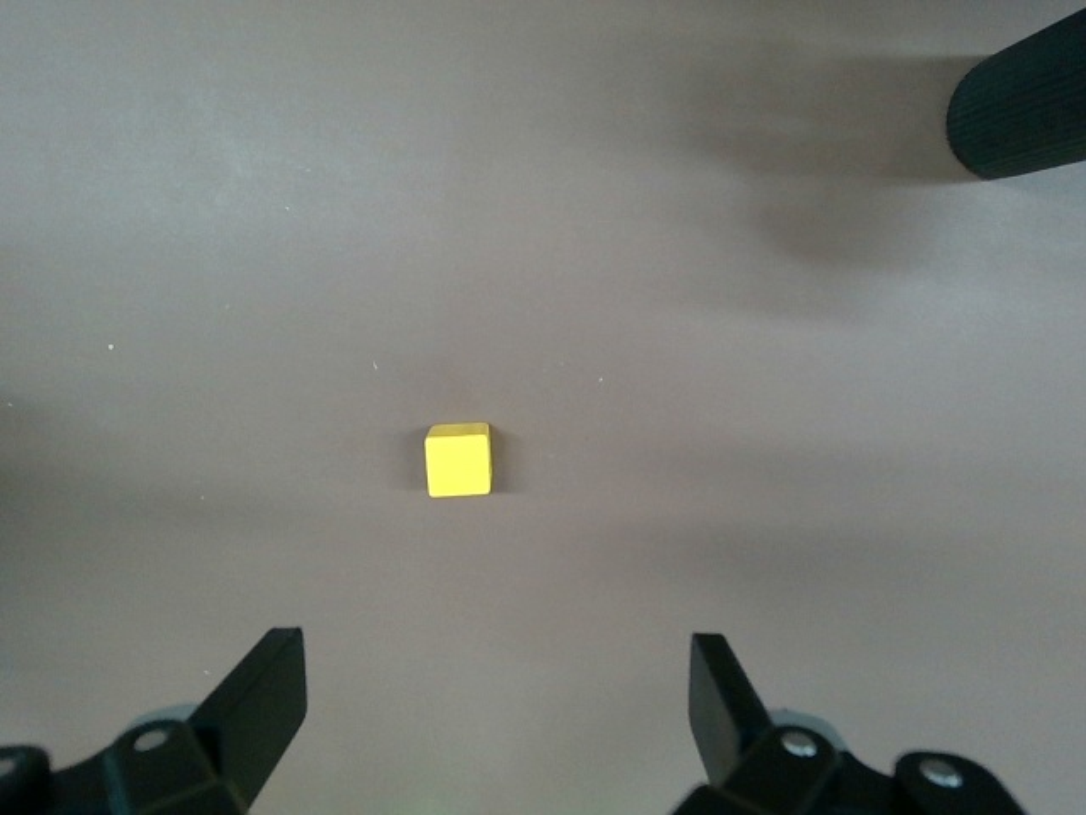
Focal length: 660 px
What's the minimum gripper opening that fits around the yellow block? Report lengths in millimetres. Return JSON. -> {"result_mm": 52}
